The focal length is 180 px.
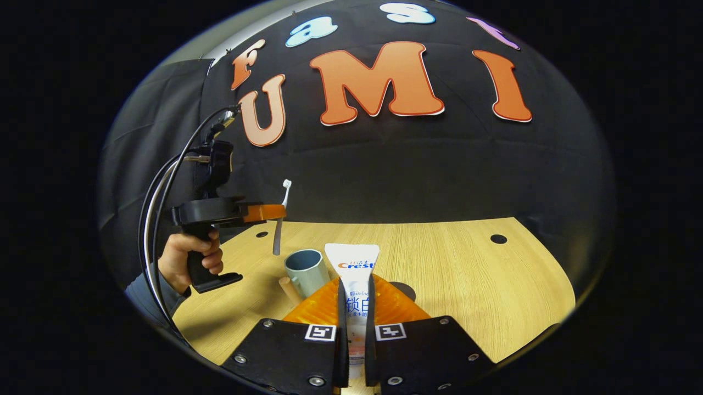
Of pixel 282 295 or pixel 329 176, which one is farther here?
pixel 329 176

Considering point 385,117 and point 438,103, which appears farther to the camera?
point 385,117

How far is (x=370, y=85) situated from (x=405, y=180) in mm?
348

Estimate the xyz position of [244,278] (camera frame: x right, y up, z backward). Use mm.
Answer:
(-300, -237, -367)

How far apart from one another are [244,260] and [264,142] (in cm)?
52.6

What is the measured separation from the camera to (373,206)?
23.41 inches

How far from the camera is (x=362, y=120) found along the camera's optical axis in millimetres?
467

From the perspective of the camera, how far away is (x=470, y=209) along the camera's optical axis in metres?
0.474

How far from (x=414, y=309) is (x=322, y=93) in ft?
2.041

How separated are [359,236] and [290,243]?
24.2cm

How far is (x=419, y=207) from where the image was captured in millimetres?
537

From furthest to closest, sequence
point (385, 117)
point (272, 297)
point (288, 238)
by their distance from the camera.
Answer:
point (288, 238)
point (385, 117)
point (272, 297)

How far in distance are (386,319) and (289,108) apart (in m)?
0.692

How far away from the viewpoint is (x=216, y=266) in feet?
0.596

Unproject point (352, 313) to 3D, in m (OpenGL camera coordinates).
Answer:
(0.000, -0.083, -0.093)

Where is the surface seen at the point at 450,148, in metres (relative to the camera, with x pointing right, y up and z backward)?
(0.272, 0.173, -0.416)

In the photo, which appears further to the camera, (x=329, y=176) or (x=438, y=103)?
(x=329, y=176)

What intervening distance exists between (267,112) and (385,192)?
588 mm

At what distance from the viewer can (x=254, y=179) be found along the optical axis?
2.427ft

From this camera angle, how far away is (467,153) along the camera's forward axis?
0.401m

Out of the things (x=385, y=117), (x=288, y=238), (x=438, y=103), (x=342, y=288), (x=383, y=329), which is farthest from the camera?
(x=288, y=238)

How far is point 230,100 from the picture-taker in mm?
557

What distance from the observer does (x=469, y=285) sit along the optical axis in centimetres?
24.8
